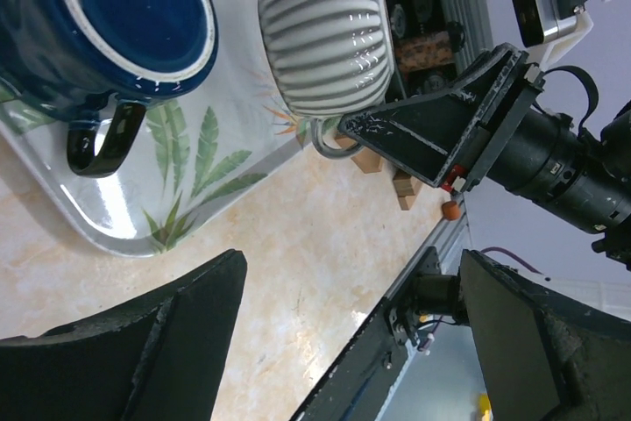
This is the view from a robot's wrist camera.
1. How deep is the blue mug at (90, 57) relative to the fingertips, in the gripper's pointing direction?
I'd say 6.9 cm.
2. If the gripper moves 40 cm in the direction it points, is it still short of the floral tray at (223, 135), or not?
no
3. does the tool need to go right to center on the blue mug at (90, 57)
no
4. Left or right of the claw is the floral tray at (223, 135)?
It's left for the floral tray at (223, 135).
